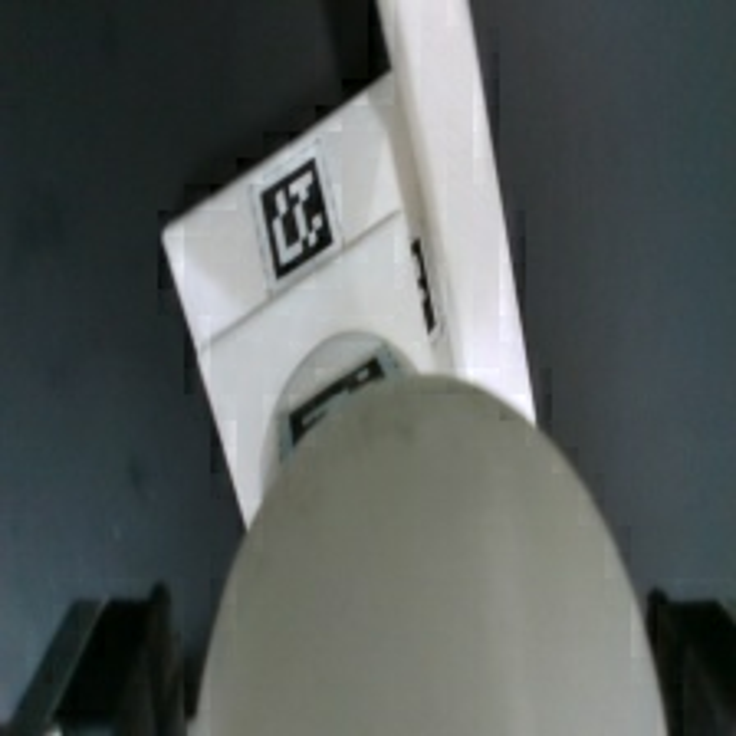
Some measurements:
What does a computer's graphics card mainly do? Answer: renders images for display
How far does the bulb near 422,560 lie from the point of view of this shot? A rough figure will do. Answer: From the viewpoint of this photo, the bulb near 422,560 is 6 centimeters away.
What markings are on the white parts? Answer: They carry square black-and-white tags with blocky patterns.
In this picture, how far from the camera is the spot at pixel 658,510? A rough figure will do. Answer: The camera is separated from the spot at pixel 658,510 by 23 centimeters.
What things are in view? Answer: pale rounded object, white tagged block, long white bar, dark gripper fingers, dark surface
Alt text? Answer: A large, pale rounded object sits between dark gripper fingers, in front of white parts with black-and-white tags on a dark surface.
